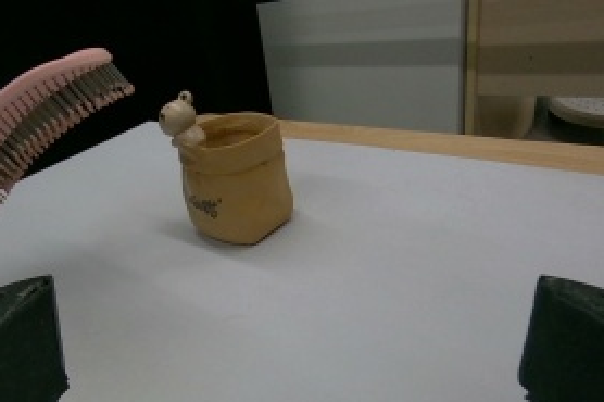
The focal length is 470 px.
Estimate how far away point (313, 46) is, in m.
1.611
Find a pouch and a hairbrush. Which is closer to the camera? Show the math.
Pouch: pixel (235, 181), depth ≈ 31.7 cm
Hairbrush: pixel (20, 107), depth ≈ 25.0 cm
Compare the depths: 25.0 < 31.7
Closer to the camera: hairbrush
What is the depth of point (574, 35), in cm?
115.9
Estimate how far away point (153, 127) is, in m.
0.672
